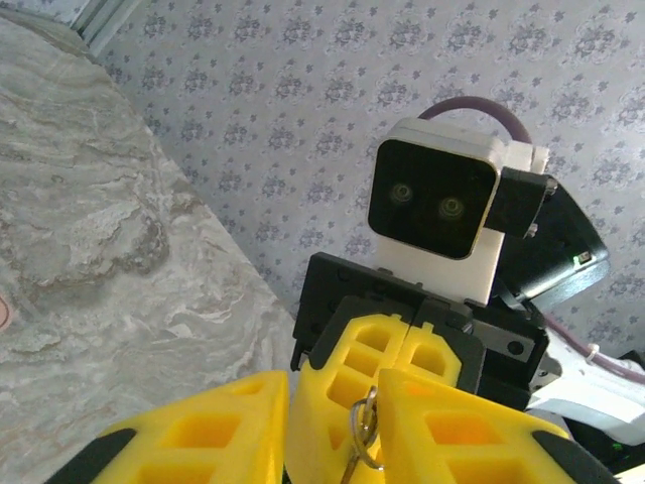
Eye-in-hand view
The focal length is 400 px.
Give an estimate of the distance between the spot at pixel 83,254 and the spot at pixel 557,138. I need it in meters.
0.652 m
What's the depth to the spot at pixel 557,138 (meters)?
0.576 m
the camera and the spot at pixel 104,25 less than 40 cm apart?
No
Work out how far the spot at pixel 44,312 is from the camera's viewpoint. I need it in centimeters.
37.3 cm
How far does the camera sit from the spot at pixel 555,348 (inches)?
11.0 in
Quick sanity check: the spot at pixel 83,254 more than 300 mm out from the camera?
Yes
